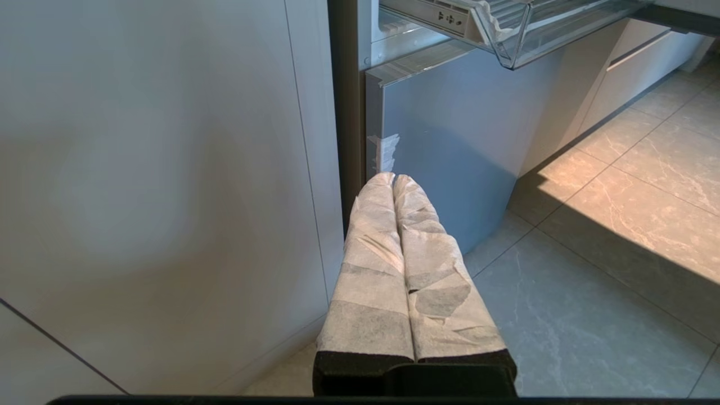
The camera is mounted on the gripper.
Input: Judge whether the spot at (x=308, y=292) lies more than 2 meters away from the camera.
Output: No
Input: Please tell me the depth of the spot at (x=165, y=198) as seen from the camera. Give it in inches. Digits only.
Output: 21.1
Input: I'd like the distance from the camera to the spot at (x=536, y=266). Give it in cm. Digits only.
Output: 126.6
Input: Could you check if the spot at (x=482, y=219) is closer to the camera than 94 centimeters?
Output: No
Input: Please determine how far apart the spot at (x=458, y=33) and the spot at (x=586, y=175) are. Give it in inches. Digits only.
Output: 53.7
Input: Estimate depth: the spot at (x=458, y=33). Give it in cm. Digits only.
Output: 52.0
